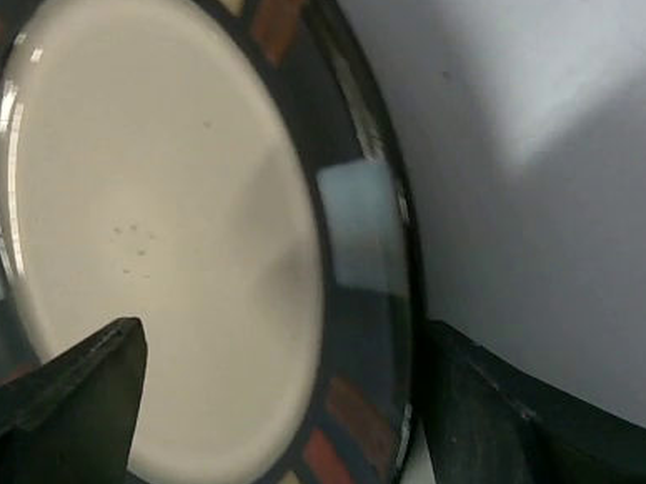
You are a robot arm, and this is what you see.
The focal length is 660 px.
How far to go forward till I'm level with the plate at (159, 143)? about 62 mm
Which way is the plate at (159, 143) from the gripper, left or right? left
